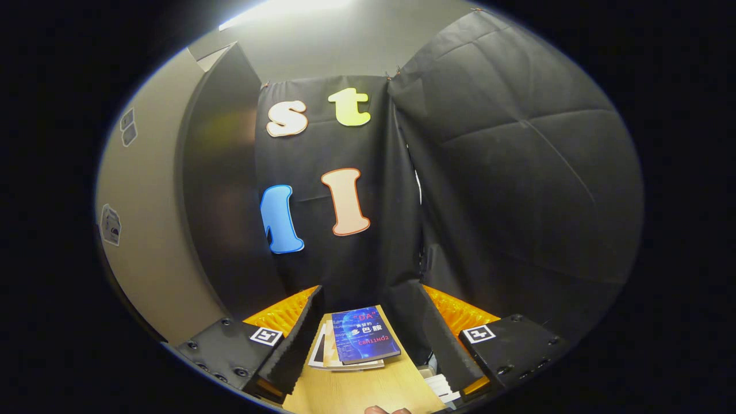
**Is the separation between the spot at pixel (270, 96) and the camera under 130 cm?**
Yes

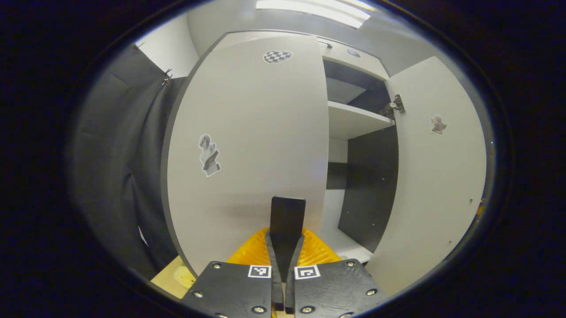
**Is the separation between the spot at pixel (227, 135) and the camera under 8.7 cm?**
No

